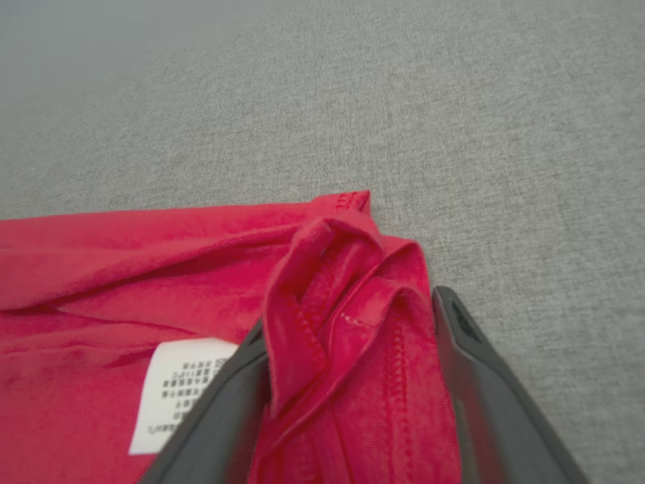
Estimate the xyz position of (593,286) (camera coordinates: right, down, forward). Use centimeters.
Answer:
(7.4, 1.2, 8.2)

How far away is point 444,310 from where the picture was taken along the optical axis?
8.6 centimetres

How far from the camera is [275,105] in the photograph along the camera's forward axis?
0.17m

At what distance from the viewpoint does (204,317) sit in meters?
0.11

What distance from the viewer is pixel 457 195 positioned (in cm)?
11.0

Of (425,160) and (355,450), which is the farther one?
(425,160)

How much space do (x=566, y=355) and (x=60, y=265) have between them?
173mm

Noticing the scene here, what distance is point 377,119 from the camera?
142 mm

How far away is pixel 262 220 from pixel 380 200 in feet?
0.14

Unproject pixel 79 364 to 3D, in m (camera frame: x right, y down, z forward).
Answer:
(-0.080, 0.041, 0.114)

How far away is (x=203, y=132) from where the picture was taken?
0.18m

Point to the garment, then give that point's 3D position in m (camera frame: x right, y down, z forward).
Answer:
(98,282), at (-0.080, 0.015, 0.125)

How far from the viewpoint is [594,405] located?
69 mm

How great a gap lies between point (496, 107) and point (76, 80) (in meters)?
0.34

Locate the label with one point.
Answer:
(176, 390)

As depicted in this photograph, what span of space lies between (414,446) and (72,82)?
382 mm

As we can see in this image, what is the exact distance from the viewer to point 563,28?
0.14 m

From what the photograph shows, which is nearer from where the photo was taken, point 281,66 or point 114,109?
point 281,66

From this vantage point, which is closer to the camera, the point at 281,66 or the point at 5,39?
the point at 281,66
